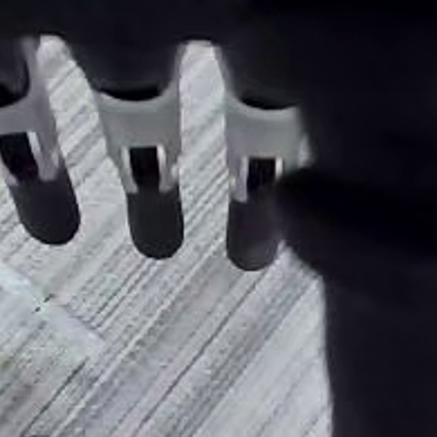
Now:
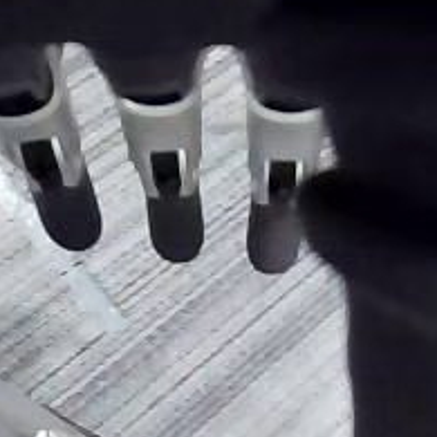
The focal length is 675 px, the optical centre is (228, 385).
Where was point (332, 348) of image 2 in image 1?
[310, 326]
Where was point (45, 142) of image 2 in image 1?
moved
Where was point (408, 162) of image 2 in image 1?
on the gripper
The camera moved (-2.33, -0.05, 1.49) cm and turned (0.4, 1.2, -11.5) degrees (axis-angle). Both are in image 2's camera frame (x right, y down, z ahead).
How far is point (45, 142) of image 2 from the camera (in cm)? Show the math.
Same point in image 1: it moved, so can't triangulate
Estimated depth ≈ 14.3 cm
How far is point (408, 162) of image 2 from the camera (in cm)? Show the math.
Same point in image 1: it moves with the camera, so can't triangulate
Estimated depth ≈ 5.5 cm
